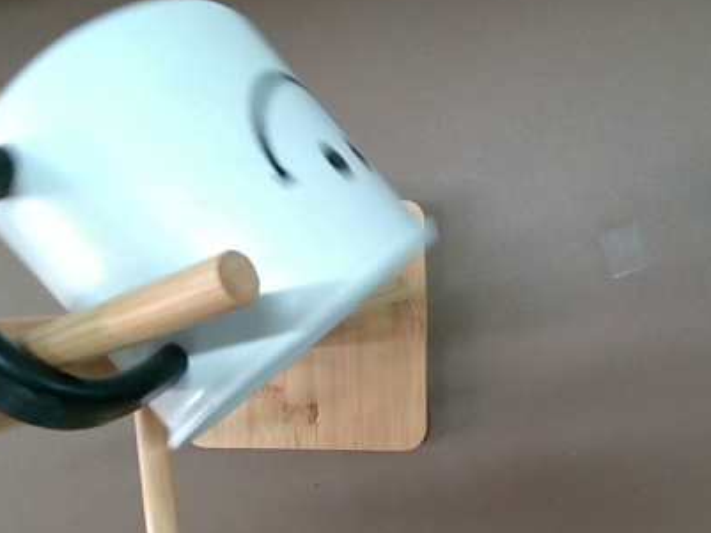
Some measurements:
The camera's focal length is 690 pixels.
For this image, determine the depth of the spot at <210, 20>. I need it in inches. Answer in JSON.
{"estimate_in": 6.2}

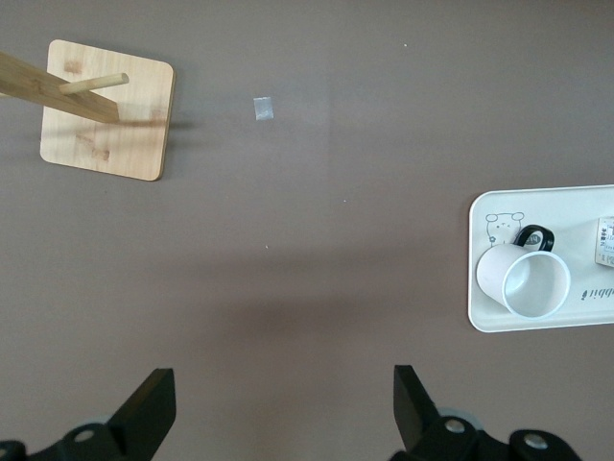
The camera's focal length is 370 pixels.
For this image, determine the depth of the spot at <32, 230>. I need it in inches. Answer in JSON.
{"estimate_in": 20.4}

